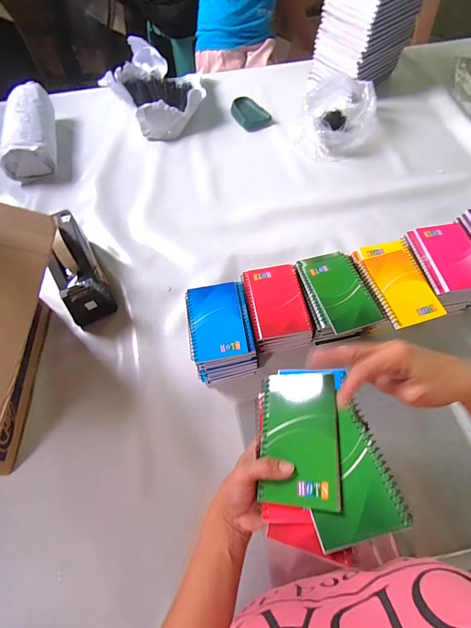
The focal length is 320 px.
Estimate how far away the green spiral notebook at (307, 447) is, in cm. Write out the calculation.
Opposite edges: (299, 372), (299, 508)
Real size: about 14.3 cm
Size in the image = 508 - 372 = 136 px
Depth = focal length * real size / size in the image = 320 * 14.3 / 136 = 33.6 cm
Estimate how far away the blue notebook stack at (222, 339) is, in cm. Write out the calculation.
Opposite edges: (209, 285), (230, 378)
Real size: about 15.9 cm
Size in the image = sqrt((230 - 209)^2 + (378 - 285)^2) = 95 px
Depth = focal length * real size / size in the image = 320 * 15.9 / 95 = 53.6 cm
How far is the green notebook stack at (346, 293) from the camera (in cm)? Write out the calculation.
Opposite edges: (330, 253), (351, 337)
Real size: about 15.0 cm
Size in the image = sqrt((351 - 330)^2 + (337 - 253)^2) = 87 px
Depth = focal length * real size / size in the image = 320 * 15.0 / 87 = 55.2 cm
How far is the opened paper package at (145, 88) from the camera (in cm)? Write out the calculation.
Opposite edges: (106, 73), (187, 124)
Real size: about 25.6 cm
Size in the image = sqrt((187 - 106)^2 + (124 - 73)^2) = 96 px
Depth = focal length * real size / size in the image = 320 * 25.6 / 96 = 85.3 cm
